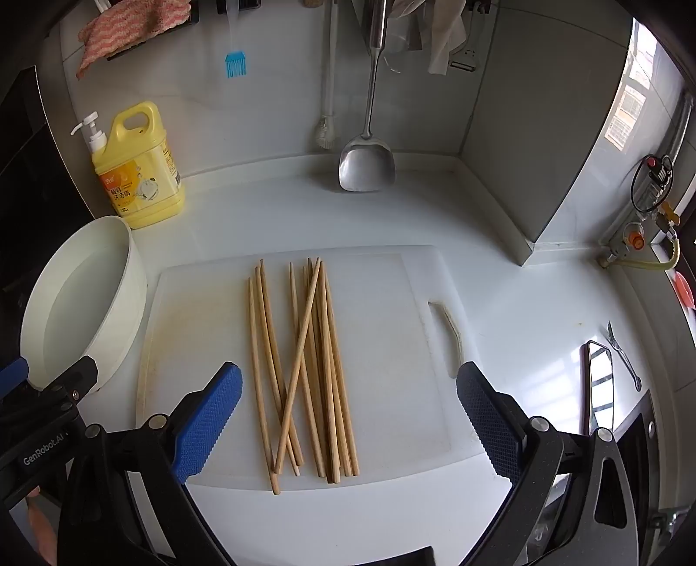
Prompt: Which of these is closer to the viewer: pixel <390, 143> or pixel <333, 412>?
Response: Pixel <333, 412>

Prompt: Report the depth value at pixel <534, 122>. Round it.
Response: 11 in

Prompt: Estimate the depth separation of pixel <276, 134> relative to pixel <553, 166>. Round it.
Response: 5 in

